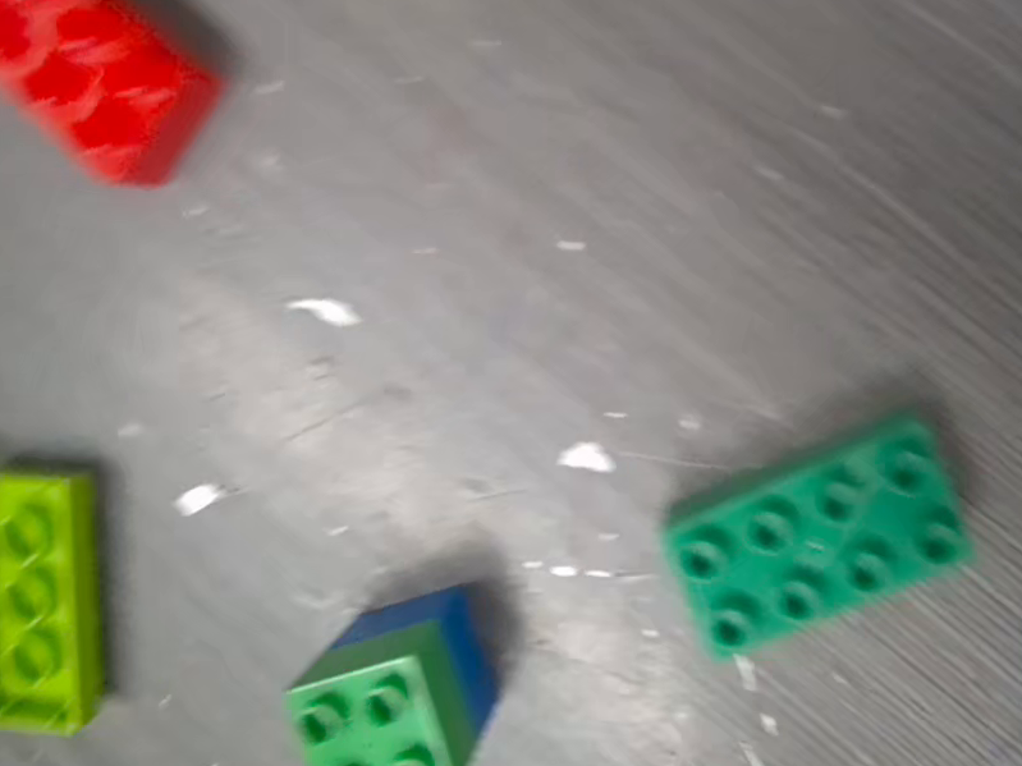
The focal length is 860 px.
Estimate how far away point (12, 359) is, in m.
0.233
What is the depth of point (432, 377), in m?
0.218
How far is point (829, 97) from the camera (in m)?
0.199
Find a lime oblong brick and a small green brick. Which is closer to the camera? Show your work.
Lime oblong brick: at (26, 541), depth ≈ 23.0 cm
Small green brick: at (837, 530), depth ≈ 19.1 cm
Comparison: 19.1 < 23.0
Closer: small green brick
